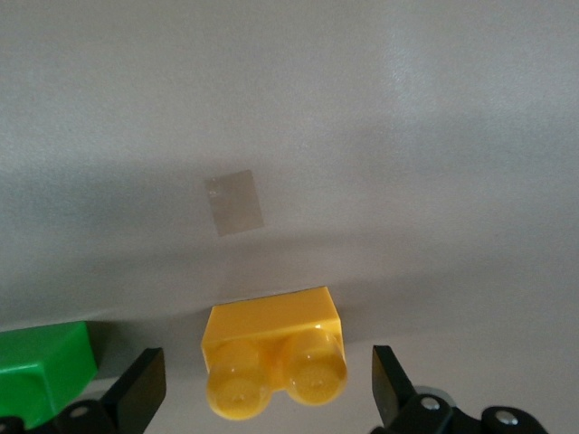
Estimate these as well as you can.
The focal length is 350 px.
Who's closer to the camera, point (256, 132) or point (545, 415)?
Point (256, 132)
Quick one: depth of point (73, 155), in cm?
About 17.0 cm
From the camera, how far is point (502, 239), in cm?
About 19.7 cm
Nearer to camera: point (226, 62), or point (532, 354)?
Point (226, 62)
